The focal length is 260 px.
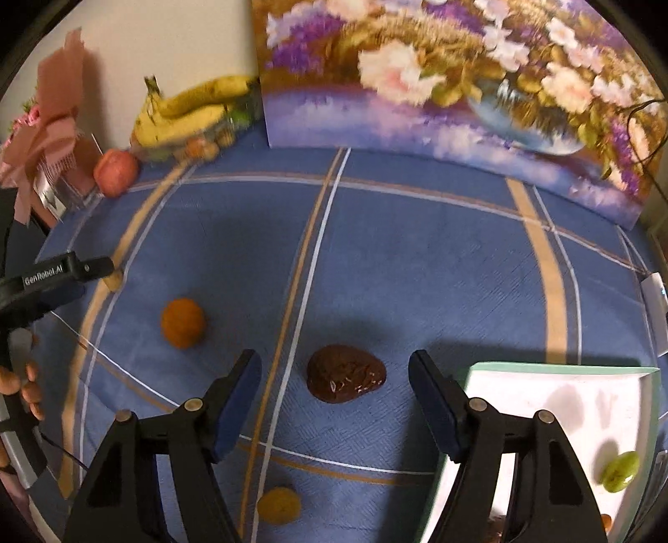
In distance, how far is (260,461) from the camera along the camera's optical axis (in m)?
0.129

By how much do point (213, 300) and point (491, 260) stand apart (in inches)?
8.77

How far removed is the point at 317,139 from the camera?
0.850 feet

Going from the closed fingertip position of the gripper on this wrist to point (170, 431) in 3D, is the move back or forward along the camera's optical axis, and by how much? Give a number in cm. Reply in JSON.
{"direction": "back", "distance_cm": 7.6}

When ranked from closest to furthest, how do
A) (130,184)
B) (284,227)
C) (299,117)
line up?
(284,227)
(299,117)
(130,184)

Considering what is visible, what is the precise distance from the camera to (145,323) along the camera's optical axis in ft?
0.580

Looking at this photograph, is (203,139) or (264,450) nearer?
(264,450)

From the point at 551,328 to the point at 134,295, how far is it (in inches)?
14.45

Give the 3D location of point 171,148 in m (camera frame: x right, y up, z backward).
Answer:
(-0.223, 0.192, -0.265)

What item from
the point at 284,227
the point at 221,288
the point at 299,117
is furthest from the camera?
the point at 299,117

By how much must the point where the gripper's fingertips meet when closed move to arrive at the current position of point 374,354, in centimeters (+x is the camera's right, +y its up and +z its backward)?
(2.5, -0.7, -2.7)

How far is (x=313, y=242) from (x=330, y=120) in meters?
0.154

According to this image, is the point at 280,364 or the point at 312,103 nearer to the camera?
the point at 280,364

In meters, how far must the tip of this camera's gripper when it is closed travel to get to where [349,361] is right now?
0.010

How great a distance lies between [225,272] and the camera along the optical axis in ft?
0.632

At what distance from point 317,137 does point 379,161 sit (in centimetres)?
7.8

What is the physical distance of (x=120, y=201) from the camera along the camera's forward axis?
0.271m

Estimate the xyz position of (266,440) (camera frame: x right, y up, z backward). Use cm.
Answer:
(-4.2, -9.7, -13.6)

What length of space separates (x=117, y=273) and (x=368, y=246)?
0.247 metres

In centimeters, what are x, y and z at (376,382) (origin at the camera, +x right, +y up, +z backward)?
(2.4, -5.3, -13.4)

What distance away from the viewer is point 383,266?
18.4 centimetres

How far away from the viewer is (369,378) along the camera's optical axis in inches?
5.22

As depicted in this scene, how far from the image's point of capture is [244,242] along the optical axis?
20.5cm

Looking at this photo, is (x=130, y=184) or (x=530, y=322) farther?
(x=130, y=184)

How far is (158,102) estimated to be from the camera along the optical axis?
0.798ft

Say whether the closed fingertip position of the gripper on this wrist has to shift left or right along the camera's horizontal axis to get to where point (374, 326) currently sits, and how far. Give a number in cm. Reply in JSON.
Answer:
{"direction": "right", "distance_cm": 2.6}
